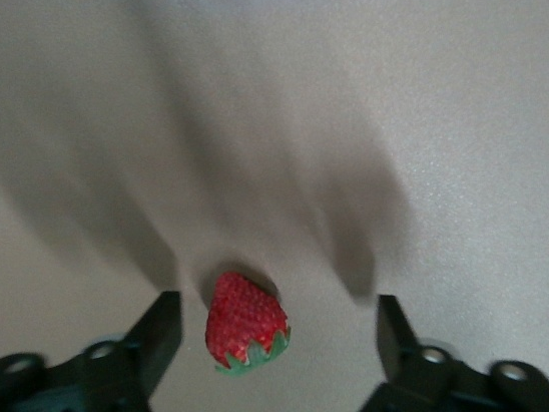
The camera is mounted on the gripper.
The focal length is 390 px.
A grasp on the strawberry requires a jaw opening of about 0.029 metres.
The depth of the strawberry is 0.138 metres.
